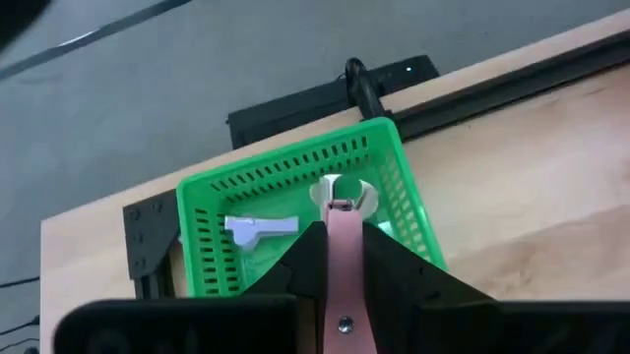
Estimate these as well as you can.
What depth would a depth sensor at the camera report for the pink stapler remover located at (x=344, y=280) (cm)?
around 9.2 centimetres
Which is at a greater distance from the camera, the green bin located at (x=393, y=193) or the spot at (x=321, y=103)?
the spot at (x=321, y=103)
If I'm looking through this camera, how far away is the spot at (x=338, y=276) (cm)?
around 9.2 centimetres
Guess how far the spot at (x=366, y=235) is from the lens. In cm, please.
around 9.5 centimetres
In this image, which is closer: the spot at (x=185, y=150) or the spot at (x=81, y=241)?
the spot at (x=81, y=241)
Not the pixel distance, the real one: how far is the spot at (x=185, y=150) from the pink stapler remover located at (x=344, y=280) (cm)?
around 134.8 centimetres
